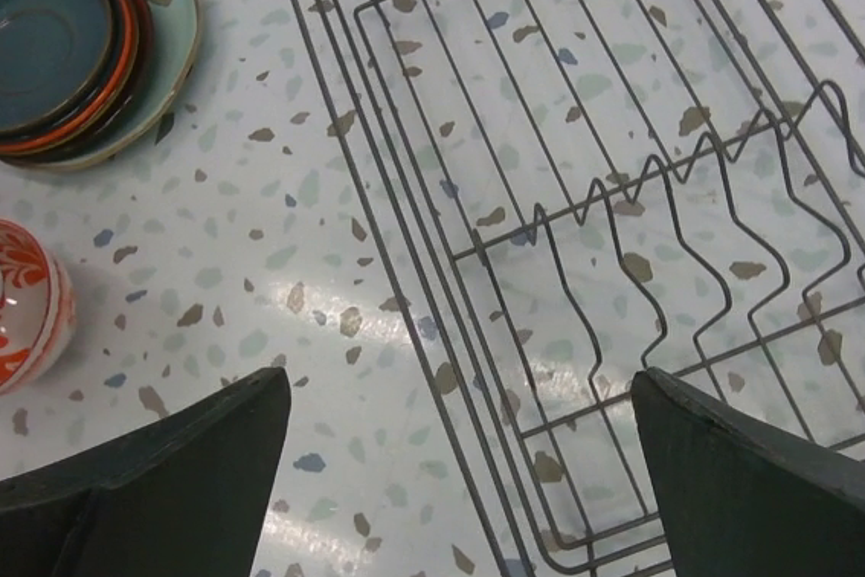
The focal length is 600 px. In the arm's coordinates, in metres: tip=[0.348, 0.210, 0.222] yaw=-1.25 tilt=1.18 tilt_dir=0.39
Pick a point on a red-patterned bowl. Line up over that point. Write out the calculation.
Red-patterned bowl: pixel (29, 330)
Spot straight below the gripper: (521, 445)
Offset right in the picture ≈ -0.273 m
Offset up in the picture ≈ 0.061 m
Picture right, in the arm's axes = (cos(yaw), sin(yaw)) = (cos(-1.25), sin(-1.25)) = (0.315, -0.949)
Picture up, in the arm's axes = (-sin(yaw), cos(yaw)) = (0.949, 0.315)
Move = offset right × picture right + offset up × picture up = -0.273 × (0.315, -0.949) + 0.061 × (0.949, 0.315) = (-0.028, 0.278) m
New position = tip + move = (0.348, 0.210) + (-0.028, 0.278) = (0.320, 0.488) m
Distance to move = √((-0.028)² + 0.278²) = 0.279 m
Lined up already (within 0.02 m)? 0.279 ≥ 0.02, so no
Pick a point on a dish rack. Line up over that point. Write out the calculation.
Dish rack: pixel (609, 162)
Spot straight below the gripper: (521, 445)
Offset right in the picture ≈ 0.060 m
Offset up in the picture ≈ 0.169 m
Picture right, in the arm's axes = (cos(yaw), sin(yaw)) = (cos(-1.25), sin(-1.25)) = (0.315, -0.949)
Picture up, in the arm's axes = (-sin(yaw), cos(yaw)) = (0.949, 0.315)
Move = offset right × picture right + offset up × picture up = 0.060 × (0.315, -0.949) + 0.169 × (0.949, 0.315) = (0.179, -0.004) m
New position = tip + move = (0.348, 0.210) + (0.179, -0.004) = (0.527, 0.206) m
Distance to move = √(0.179² + (-0.004)²) = 0.179 m
Lined up already (within 0.02 m)? 0.179 ≥ 0.02, so no
